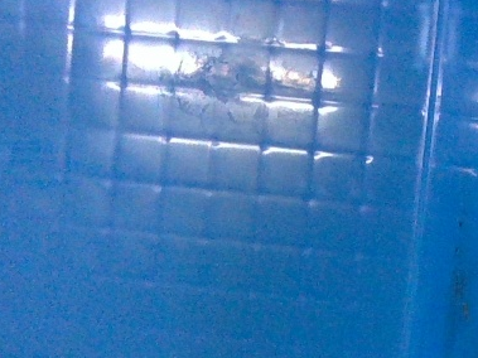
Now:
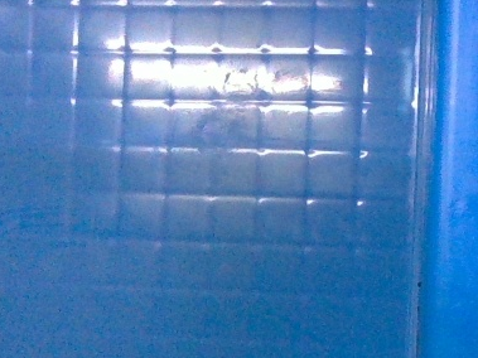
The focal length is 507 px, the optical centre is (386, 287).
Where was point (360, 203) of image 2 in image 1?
[369, 160]
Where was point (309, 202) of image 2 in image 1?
[320, 155]
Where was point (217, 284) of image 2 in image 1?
[220, 233]
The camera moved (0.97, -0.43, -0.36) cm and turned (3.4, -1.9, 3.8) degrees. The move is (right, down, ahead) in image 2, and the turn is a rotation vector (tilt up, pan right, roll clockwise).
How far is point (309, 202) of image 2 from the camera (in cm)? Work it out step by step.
In image 1: (320, 155)
Lens distortion: small
Without the rotation = (320, 155) rotated by (-3.4, 1.9, -3.8) degrees = (330, 191)
Parallax in x = 330 - 309 = 21 px
Pixels from centre = 330 - 386 = -56 px
Depth = (focal length · move right - pixels from centre · move ahead) / parallax = (507 · 0.97 - (-56) · (-0.36)) / 21 = (491.79 - 20.16) / 21 = 471.63 / 21 = 22.5 cm
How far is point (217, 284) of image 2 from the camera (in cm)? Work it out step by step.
In image 1: (220, 233)
Lens distortion: small
Without the rotation = (220, 233) rotated by (-3.4, 1.9, -3.8) degrees = (237, 274)
Parallax in x = 237 - 217 = 20 px
Pixels from centre = 237 - 386 = -149 px
Depth = (focal length · move right - pixels from centre · move ahead) / parallax = (507 · 0.97 - (-149) · (-0.36)) / 20 = (491.79 - 53.64) / 20 = 438.15 / 20 = 21.9 cm
